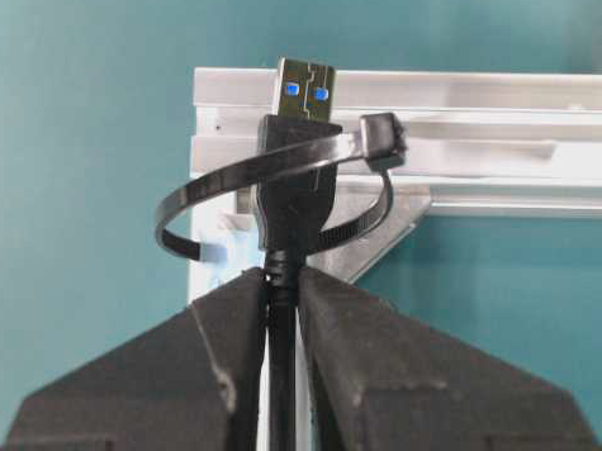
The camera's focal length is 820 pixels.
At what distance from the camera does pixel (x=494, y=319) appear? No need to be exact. around 9 inches
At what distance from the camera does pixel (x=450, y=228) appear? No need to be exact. around 9 inches
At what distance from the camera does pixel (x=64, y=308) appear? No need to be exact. around 8 inches
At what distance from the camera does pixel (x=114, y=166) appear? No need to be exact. around 9 inches
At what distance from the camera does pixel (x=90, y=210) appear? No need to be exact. around 9 inches
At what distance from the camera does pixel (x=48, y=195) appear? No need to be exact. around 9 inches
